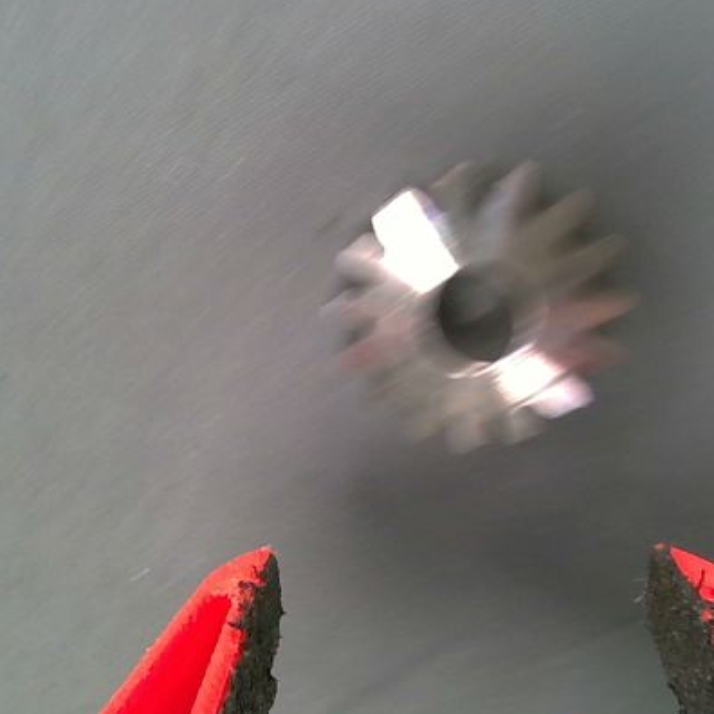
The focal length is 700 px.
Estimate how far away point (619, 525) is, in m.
0.141
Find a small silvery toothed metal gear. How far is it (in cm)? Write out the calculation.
Pixel: (473, 303)
Opposite edges: (361, 371), (605, 236)
Span in pixels = √((605 − 361)² + (371 − 236)²) = 279 px
Actual span ≈ 4.8 cm
Depth = focal length × actual span ÷ span in pixels = 700 × 4.8 ÷ 279 = 12.0 cm
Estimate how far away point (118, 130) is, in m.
0.112
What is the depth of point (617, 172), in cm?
11.5
